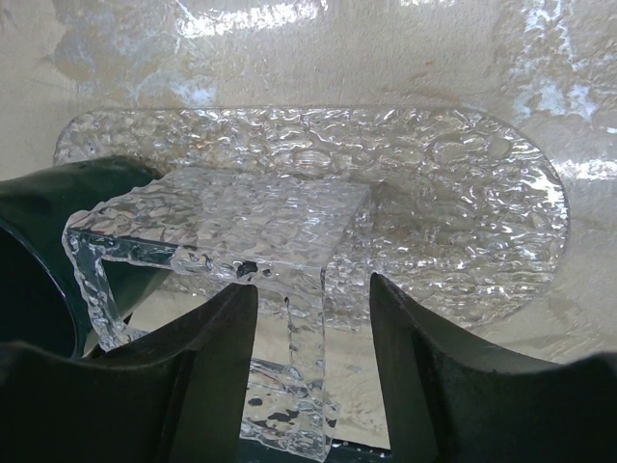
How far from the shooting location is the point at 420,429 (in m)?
0.079

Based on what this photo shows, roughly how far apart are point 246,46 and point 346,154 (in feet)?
0.223

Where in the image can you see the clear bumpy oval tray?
(463,194)

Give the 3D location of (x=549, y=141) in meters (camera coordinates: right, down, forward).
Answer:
(0.095, -0.039, 0.153)

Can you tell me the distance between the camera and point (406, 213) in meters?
0.184

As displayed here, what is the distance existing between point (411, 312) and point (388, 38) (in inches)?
4.53

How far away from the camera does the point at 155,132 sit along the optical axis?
0.683 ft

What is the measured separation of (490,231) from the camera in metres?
0.175

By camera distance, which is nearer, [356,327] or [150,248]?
[150,248]

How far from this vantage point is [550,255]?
0.172 meters

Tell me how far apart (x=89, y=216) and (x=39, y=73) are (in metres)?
0.132

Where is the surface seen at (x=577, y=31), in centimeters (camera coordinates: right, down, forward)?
(9.5, -7.5, 13.6)

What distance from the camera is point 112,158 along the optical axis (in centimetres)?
21.3

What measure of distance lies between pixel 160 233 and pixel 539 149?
0.153 m

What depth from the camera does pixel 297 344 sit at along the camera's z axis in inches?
5.10

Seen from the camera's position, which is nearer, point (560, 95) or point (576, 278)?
point (560, 95)

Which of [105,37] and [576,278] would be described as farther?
[105,37]

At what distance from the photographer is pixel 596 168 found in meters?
0.152
